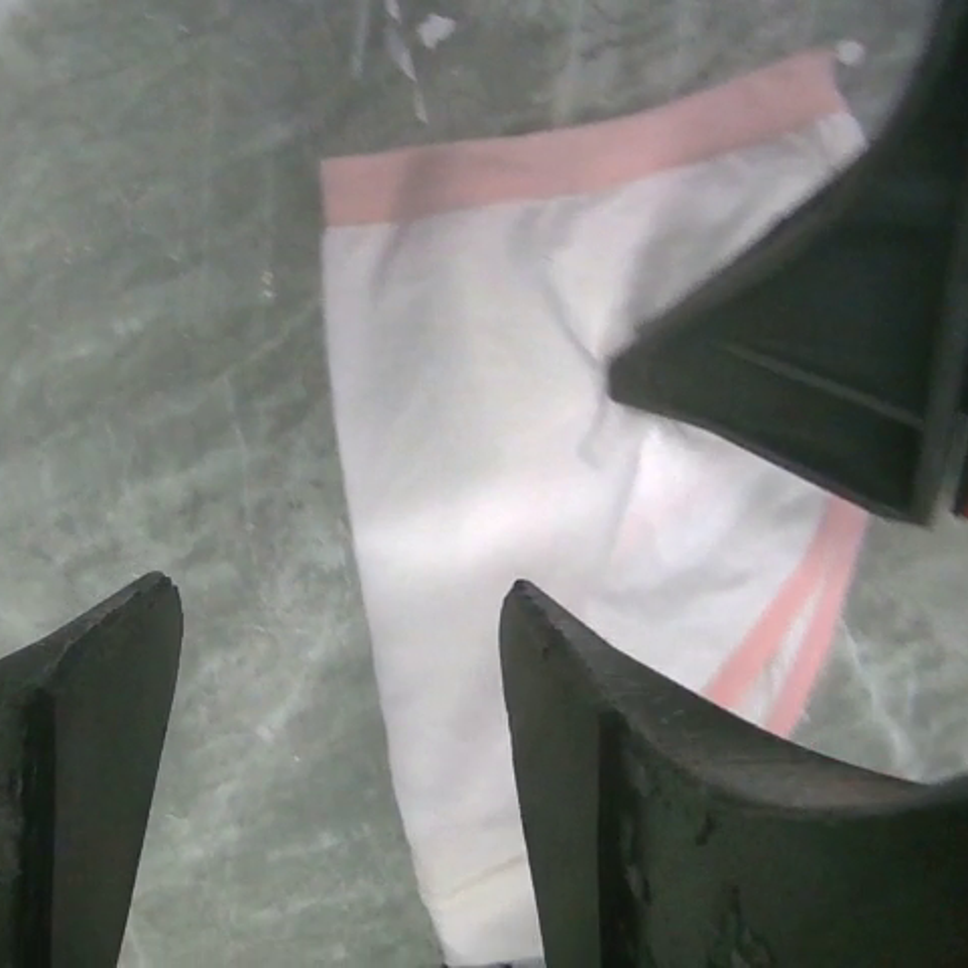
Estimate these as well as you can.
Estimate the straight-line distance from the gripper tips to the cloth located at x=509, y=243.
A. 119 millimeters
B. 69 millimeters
A
